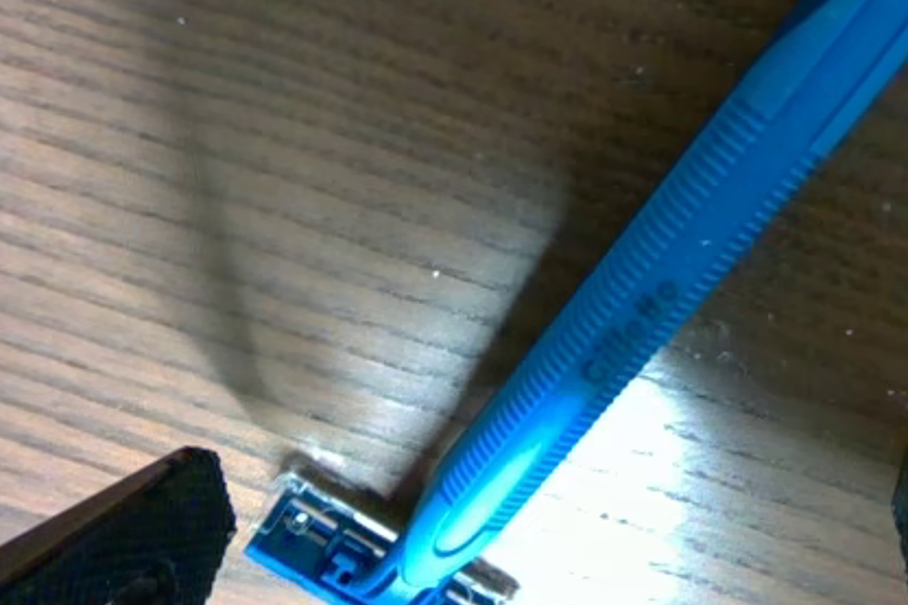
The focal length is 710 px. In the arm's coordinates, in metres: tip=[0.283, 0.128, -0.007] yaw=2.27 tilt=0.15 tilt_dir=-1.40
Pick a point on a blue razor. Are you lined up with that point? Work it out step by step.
Blue razor: at (640, 315)
Where the gripper would land: (540, 482)
Error right in the picture ~ 0.012 m
Error up in the picture ~ 0.029 m
Picture right, in the arm's axes = (cos(yaw), sin(yaw)) = (cos(2.27), sin(2.27)) = (-0.644, 0.765)
Picture up, in the arm's axes = (-sin(yaw), cos(yaw)) = (-0.765, -0.644)
Move = error right * picture right + error up * picture up = 0.012 * (-0.644, 0.765) + 0.029 * (-0.765, -0.644) = (-0.030, -0.009) m
Target = tip + move = (0.283, 0.128) + (-0.030, -0.009) = (0.253, 0.119) m
Distance to move = sqrt((-0.030)**2 + (-0.009)**2) = 0.031 m
Lined up (within 0.02 m)? 0.031 >= 0.02, so no
